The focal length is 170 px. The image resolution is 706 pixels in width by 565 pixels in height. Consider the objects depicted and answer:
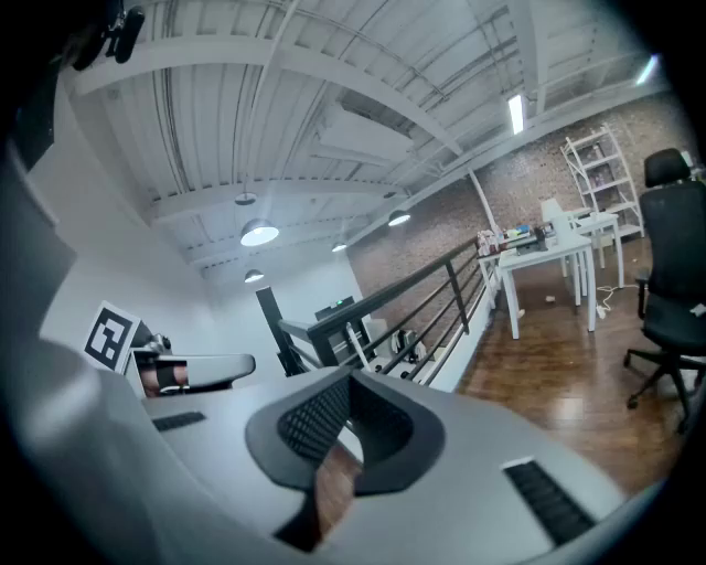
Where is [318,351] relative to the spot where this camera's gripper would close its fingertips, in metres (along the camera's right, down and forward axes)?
(-0.136, 0.247, 0.550)

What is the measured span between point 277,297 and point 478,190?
260.08 inches

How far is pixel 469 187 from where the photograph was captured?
10.878 ft

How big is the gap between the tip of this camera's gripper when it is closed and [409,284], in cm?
100.3

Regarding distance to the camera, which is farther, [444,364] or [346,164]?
[346,164]

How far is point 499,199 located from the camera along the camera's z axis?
285.3 cm

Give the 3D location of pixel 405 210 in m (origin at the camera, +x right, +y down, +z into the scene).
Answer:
(1.636, -2.150, 4.806)

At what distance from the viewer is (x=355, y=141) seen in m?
1.792

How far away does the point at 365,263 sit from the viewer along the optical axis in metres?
6.840

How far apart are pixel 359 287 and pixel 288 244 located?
11.756 ft

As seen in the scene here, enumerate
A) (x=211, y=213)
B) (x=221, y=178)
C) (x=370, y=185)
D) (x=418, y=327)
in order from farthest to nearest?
(x=418, y=327)
(x=370, y=185)
(x=211, y=213)
(x=221, y=178)

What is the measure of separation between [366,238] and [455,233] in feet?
10.947

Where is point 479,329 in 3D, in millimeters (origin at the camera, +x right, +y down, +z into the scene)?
(1433, 562, 1577)

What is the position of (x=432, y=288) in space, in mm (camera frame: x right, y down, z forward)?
(2529, 279, 4932)

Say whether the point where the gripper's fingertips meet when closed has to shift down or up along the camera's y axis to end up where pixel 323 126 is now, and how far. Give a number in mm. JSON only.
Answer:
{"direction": "up", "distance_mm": 1821}

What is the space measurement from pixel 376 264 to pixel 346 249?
1.833 m

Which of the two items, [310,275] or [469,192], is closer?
[469,192]

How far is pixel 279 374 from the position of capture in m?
5.010

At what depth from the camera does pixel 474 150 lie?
2532mm

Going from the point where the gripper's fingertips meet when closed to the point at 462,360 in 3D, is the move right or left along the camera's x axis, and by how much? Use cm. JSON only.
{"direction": "right", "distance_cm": 100.7}

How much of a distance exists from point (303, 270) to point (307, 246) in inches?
38.83

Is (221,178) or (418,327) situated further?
(418,327)

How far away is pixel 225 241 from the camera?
336.3 centimetres

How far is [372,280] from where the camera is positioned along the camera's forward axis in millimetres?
6785

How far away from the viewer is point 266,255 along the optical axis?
535.7 centimetres

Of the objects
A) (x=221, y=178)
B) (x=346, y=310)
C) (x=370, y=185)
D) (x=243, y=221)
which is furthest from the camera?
(x=370, y=185)

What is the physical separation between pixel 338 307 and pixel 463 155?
636.9cm
